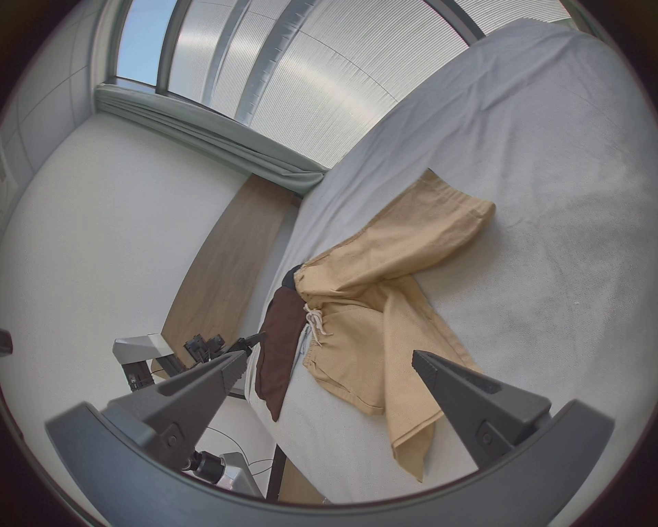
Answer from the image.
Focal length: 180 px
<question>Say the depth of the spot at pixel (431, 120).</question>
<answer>39 cm</answer>
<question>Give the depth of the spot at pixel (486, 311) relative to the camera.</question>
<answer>16 cm</answer>
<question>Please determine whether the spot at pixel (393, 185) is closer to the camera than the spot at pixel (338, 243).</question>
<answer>yep</answer>
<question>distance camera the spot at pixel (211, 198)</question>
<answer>105 cm</answer>
